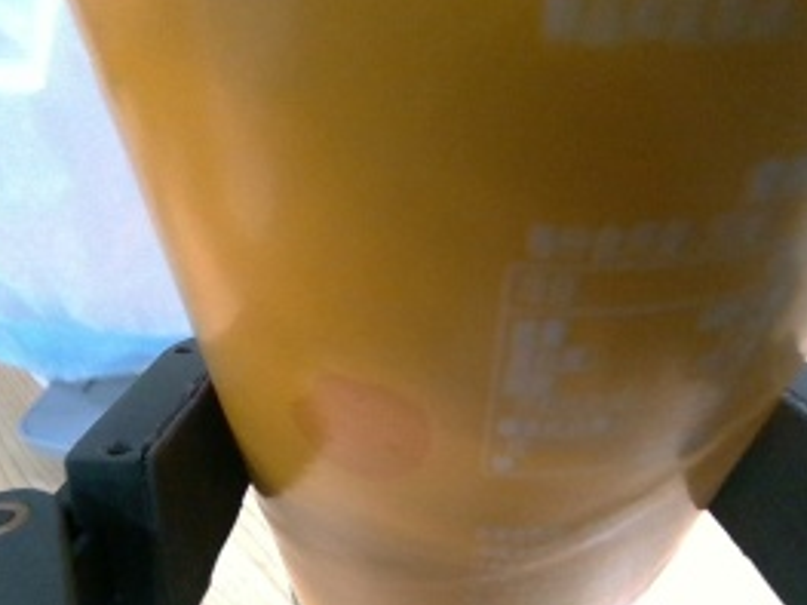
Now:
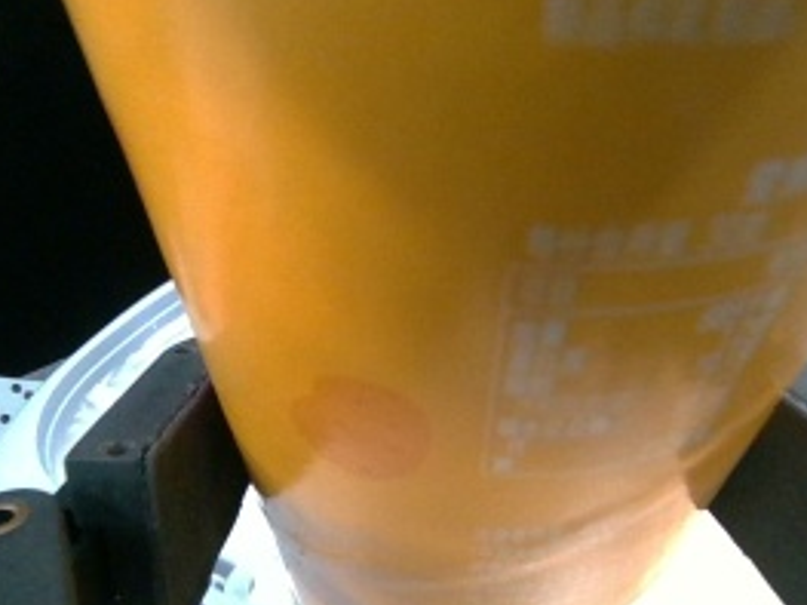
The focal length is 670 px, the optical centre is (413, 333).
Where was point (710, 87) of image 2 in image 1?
on the gripper
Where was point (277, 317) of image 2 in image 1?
moved
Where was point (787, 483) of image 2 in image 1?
on the gripper
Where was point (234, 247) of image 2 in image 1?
moved
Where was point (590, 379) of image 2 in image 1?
moved
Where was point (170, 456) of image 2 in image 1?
on the gripper
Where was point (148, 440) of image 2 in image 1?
on the gripper
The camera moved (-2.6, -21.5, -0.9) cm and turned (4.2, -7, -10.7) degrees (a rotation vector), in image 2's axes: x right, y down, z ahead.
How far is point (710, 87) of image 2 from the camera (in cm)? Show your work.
In image 1: it moves with the camera, so can't triangulate
Depth by eye ≈ 3.7 cm
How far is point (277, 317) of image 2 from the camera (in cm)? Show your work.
In image 1: it moved, so can't triangulate
Depth by eye ≈ 5.4 cm
